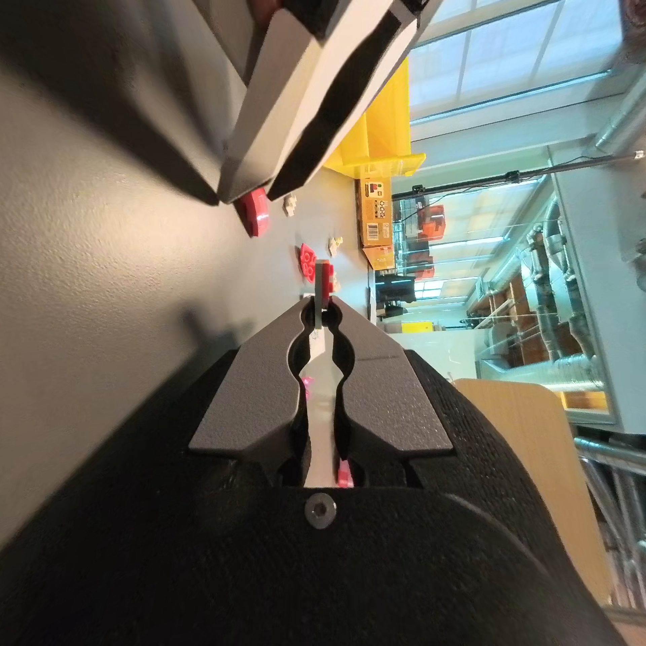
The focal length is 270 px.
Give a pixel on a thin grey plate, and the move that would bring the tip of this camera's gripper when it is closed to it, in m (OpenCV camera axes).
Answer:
(319,297), offset (-0.001, 0.002, -0.030)

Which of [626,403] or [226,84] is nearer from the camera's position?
[226,84]

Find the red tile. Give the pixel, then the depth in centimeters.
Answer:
(257, 216), 13.6 centimeters

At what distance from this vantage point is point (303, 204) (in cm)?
22.7

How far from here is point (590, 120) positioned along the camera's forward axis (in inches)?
107.84

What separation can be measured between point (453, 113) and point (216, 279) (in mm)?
3904

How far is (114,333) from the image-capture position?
73mm

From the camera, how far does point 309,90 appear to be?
86 mm

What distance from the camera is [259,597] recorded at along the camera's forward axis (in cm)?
4.1

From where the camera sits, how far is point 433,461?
0.204ft

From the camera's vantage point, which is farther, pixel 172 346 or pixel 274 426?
pixel 172 346

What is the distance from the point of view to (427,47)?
2461 mm

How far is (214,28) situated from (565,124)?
4.201m

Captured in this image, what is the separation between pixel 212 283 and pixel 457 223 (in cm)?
571.5

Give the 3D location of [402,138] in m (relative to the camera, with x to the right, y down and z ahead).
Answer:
(0.139, -0.324, 0.475)

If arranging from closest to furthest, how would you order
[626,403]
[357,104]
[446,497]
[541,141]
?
1. [446,497]
2. [357,104]
3. [626,403]
4. [541,141]

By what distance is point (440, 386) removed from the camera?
0.082 m

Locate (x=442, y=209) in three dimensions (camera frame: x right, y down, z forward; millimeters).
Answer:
(1776, -1681, 4012)

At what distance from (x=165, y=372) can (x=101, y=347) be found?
0.070ft
